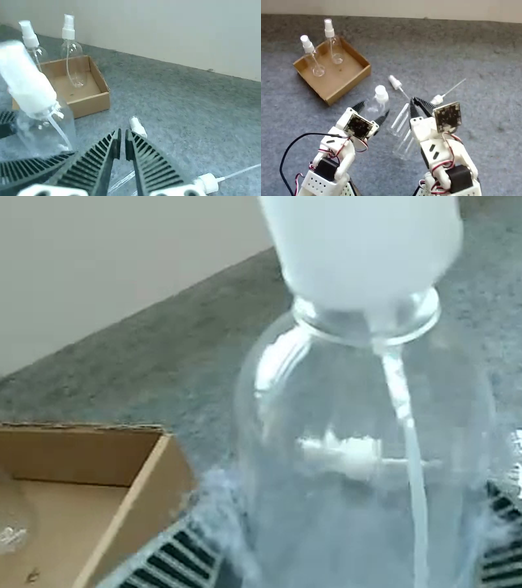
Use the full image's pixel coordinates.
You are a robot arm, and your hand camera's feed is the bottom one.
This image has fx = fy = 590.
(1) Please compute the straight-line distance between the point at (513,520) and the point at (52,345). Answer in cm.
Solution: 41.2 centimetres.
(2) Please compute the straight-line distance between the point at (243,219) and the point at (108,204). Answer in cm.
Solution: 10.4 centimetres.
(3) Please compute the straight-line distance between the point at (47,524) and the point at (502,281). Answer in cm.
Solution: 29.0 centimetres.
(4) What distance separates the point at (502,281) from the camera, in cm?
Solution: 34.9 centimetres.
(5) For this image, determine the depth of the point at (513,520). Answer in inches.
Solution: 4.0 inches.
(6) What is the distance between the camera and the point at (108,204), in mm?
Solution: 424 millimetres.
